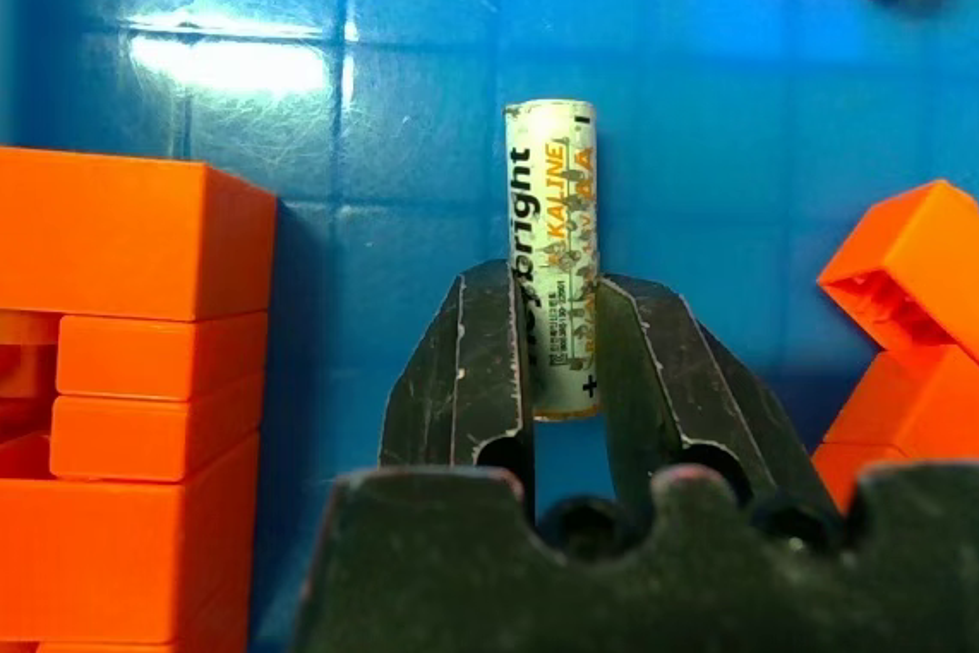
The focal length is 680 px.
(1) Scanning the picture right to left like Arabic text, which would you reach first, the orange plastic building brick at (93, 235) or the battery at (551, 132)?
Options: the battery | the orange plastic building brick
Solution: the battery
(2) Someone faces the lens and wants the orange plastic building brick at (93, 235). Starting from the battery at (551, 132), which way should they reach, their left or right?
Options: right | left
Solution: right
